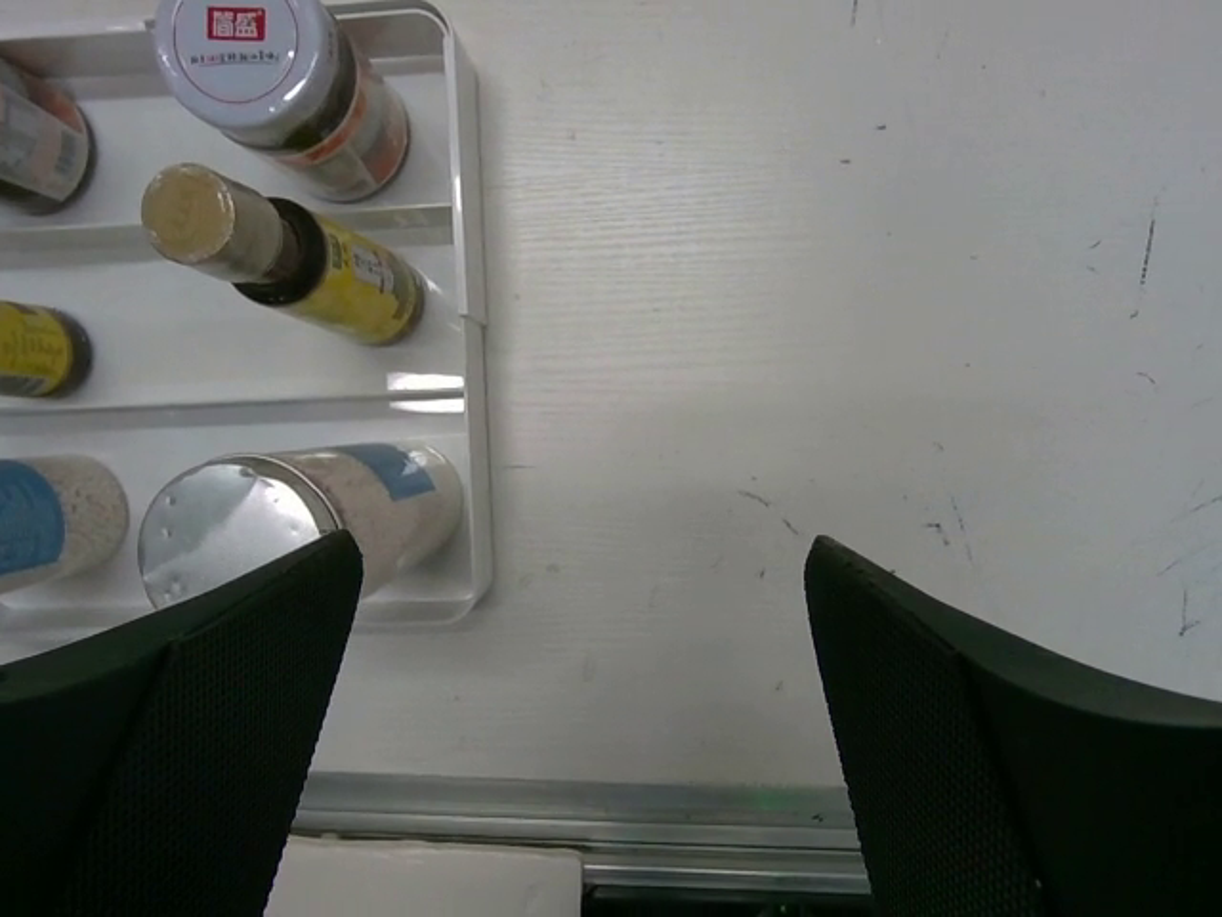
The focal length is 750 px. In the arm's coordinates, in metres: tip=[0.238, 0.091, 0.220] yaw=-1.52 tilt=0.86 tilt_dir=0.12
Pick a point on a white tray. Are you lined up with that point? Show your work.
White tray: at (205, 377)
Where the gripper would land, going straight down: (633, 492)
Gap right in the image ≈ -0.208 m
Gap up in the image ≈ 0.055 m
Image right, in the arm's axes = (cos(yaw), sin(yaw)) = (cos(-1.52), sin(-1.52)) = (0.051, -0.999)
Image up, in the arm's axes = (-sin(yaw), cos(yaw)) = (0.999, 0.051)
Move = gap right × image right + gap up × image up = -0.208 × (0.051, -0.999) + 0.055 × (0.999, 0.051) = (0.044, 0.211) m
New position = tip + move = (0.238, 0.091) + (0.044, 0.211) = (0.282, 0.302) m
Length of the move = √(0.044² + 0.211²) = 0.216 m
Lined up (within 0.02 m)? 0.216 ≥ 0.02, so no
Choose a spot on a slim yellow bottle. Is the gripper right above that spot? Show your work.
Slim yellow bottle: at (294, 262)
Where the gripper would land, going straight down: (633, 492)
Gap right in the image ≈ -0.103 m
Gap up in the image ≈ 0.080 m
Image right, in the arm's axes = (cos(yaw), sin(yaw)) = (cos(-1.52), sin(-1.52)) = (0.051, -0.999)
Image up, in the arm's axes = (-sin(yaw), cos(yaw)) = (0.999, 0.051)
Move = gap right × image right + gap up × image up = -0.103 × (0.051, -0.999) + 0.080 × (0.999, 0.051) = (0.075, 0.107) m
New position = tip + move = (0.238, 0.091) + (0.075, 0.107) = (0.313, 0.198) m
Length of the move = √(0.075² + 0.107²) = 0.131 m
Lined up (within 0.02 m)? 0.131 ≥ 0.02, so no
